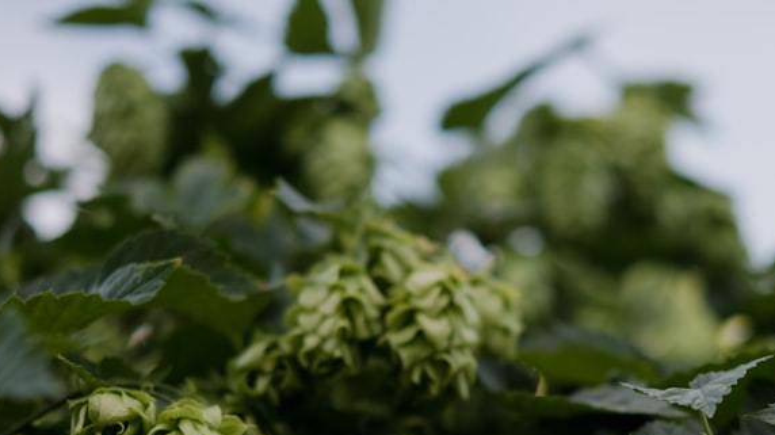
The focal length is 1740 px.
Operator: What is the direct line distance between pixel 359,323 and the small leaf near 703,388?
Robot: 0.125 meters
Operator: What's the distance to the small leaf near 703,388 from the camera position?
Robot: 0.509 meters
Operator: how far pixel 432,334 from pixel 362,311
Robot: 0.026 meters
